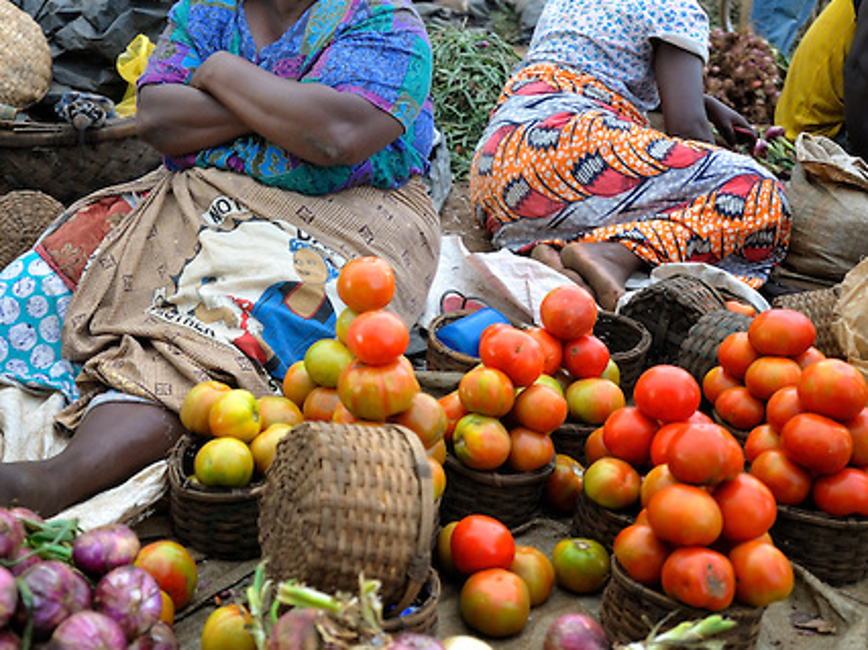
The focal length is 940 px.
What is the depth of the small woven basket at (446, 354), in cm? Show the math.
Edges: (452, 314), (452, 372)
Real size ≈ 17.3 cm
Size in pixels = 372 − 314 = 58 px
Distance = focal length × real size ÷ size in pixels = 940 × 17.3 ÷ 58 = 280.4 cm
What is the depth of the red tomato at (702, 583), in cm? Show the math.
Edges: (660, 579), (736, 579)
Real size ≈ 13.7 cm
Size in pixels = 736 − 660 = 76 px
Distance = focal length × real size ÷ size in pixels = 940 × 13.7 ÷ 76 = 169.4 cm
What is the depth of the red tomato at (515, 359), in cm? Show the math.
Edges: (482, 332), (542, 373)
Real size ≈ 16.9 cm
Size in pixels = √((542 − 482)² + (373 − 332)²) = 73 px
Distance = focal length × real size ÷ size in pixels = 940 × 16.9 ÷ 73 = 217.6 cm
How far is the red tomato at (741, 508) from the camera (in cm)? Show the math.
Edges: (744, 473), (744, 542)
Real size ≈ 13.0 cm
Size in pixels = 542 − 473 = 69 px
Distance = focal length × real size ÷ size in pixels = 940 × 13.0 ÷ 69 = 177.1 cm
